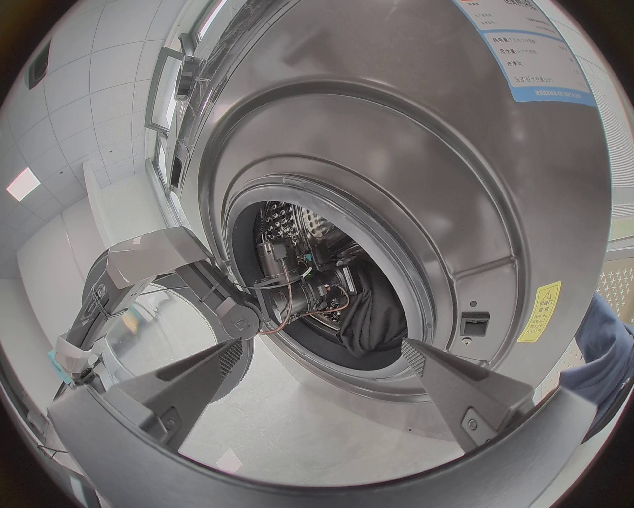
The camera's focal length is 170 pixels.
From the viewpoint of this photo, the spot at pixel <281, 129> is 4.3 inches away.
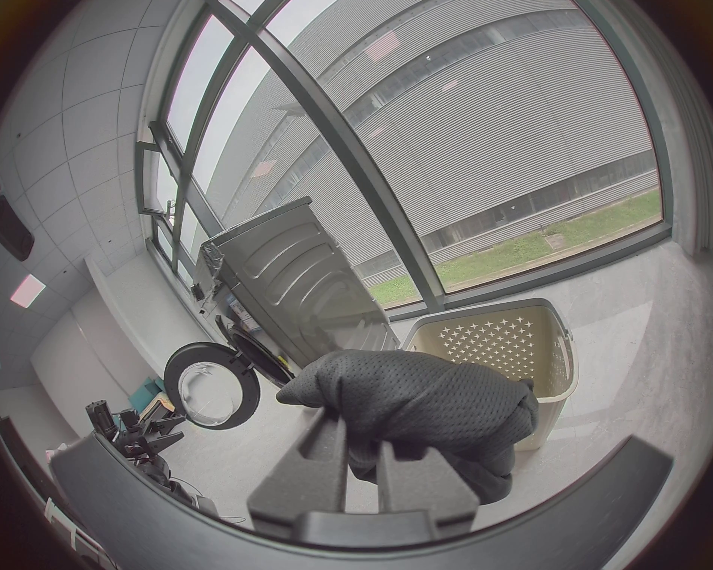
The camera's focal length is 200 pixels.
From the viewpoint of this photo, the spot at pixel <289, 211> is 21.8 inches away.
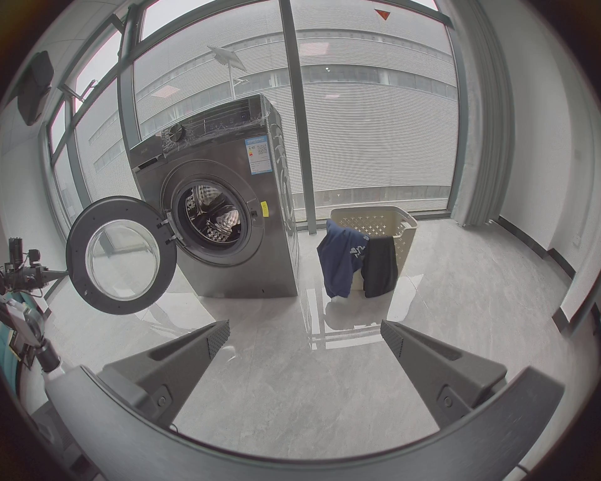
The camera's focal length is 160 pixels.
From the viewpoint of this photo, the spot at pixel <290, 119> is 37.0 inches away.
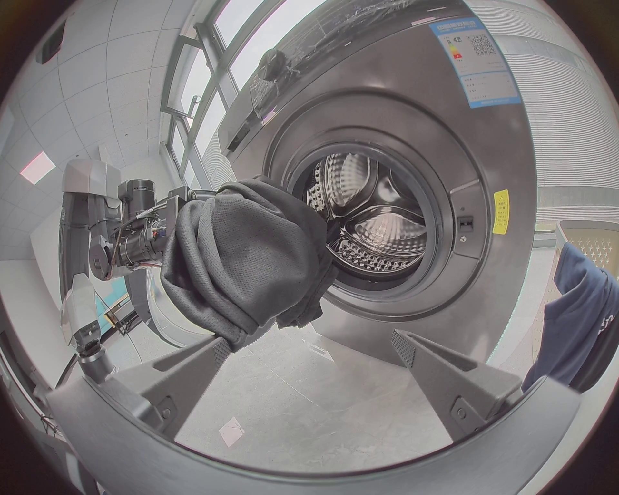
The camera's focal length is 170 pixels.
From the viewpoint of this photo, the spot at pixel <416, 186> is 7.4 inches away.
